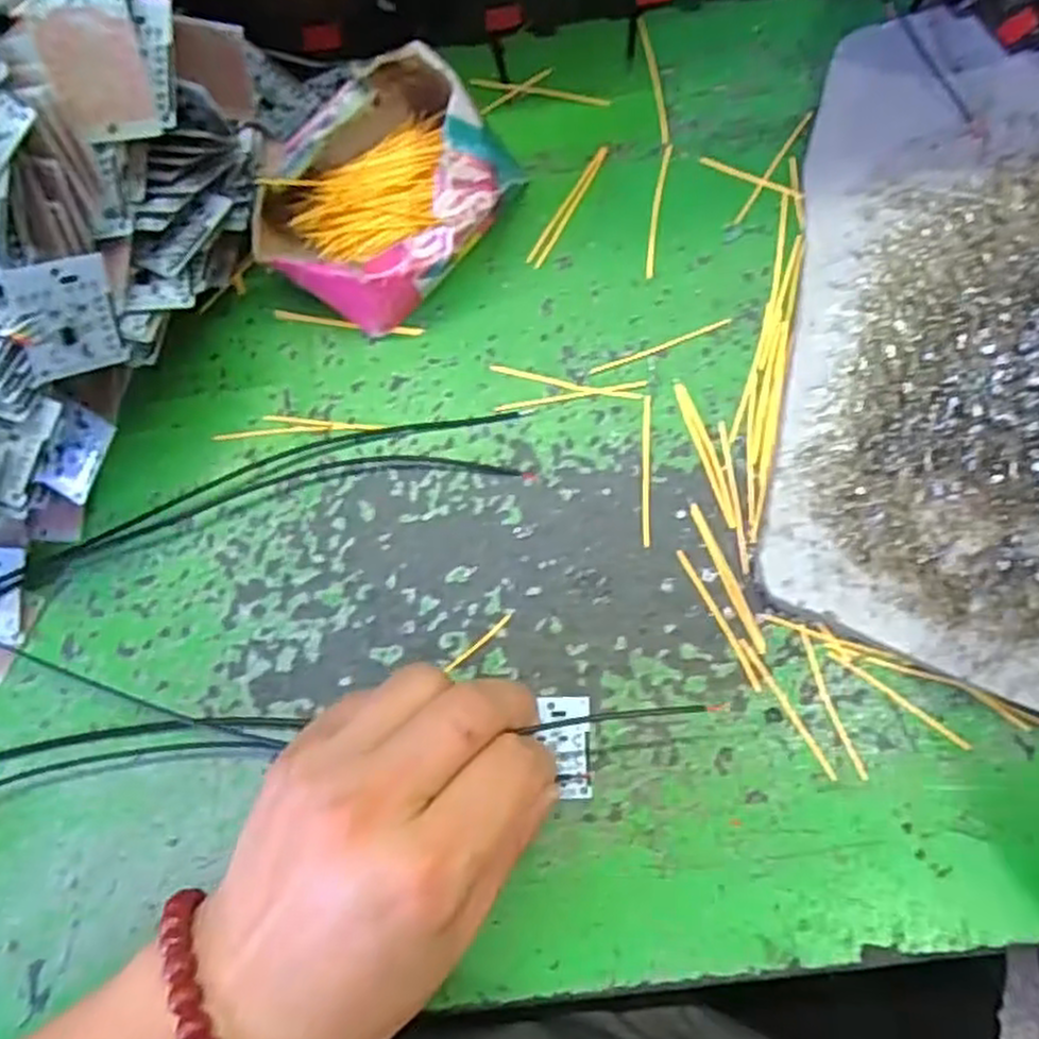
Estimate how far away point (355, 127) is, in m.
0.26
